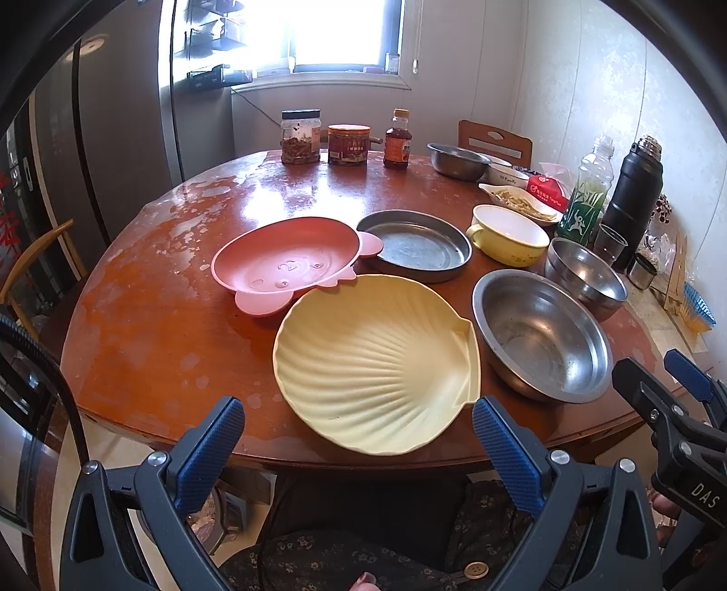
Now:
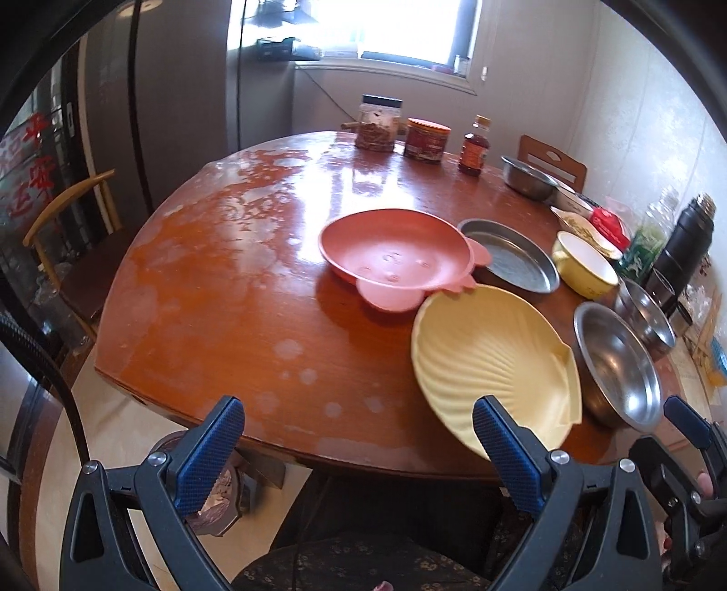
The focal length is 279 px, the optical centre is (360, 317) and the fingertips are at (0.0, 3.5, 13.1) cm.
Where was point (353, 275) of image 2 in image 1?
[233, 289]
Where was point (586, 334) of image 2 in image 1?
[498, 304]
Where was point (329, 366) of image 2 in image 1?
[219, 372]
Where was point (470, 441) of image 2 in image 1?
[338, 429]
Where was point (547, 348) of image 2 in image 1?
[447, 326]
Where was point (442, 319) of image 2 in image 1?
[319, 315]
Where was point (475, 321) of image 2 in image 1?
[359, 311]
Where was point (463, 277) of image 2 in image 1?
[344, 270]
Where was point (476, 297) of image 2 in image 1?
[359, 287]
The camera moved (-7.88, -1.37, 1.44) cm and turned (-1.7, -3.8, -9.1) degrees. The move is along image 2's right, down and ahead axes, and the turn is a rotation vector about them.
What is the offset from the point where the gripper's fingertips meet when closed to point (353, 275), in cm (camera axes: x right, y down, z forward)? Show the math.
Same point in image 1: (233, 289)
Lens distortion: too large to triangulate
Estimated depth ≈ 20.3 cm
Right of the camera = (x - centre x) * depth / focal length = (353 - 360) * 20.3 / 279 = -0.5 cm
Down from the camera = (y - centre y) * depth / focal length = (275 - 317) * 20.3 / 279 = -3.1 cm
Offset = (right, down, depth) - fingertips = (-0.5, -3.1, 20.3) - (0.0, 3.5, 13.1) = (-0.5, -6.6, 7.2) cm
Between the fingers? no
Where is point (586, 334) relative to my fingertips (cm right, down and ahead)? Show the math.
Same point in image 1: (498, 304)
Lens distortion: too large to triangulate
Estimated depth ≈ 21.5 cm
Right of the camera ≈ 23.0 cm
Down from the camera ≈ 1.7 cm
Offset = (right, down, depth) - fingertips = (23.0, 1.7, 21.5) - (0.0, 3.5, 13.1) = (23.0, -1.8, 8.4) cm
Between the fingers? no
